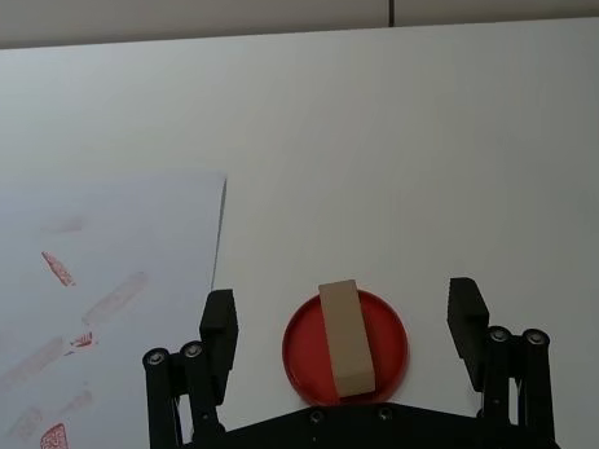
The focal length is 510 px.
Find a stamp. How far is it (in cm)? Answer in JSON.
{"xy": [343, 338], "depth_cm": 23.6}
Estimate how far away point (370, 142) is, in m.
0.369
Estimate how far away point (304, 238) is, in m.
0.322
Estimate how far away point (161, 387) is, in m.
0.139
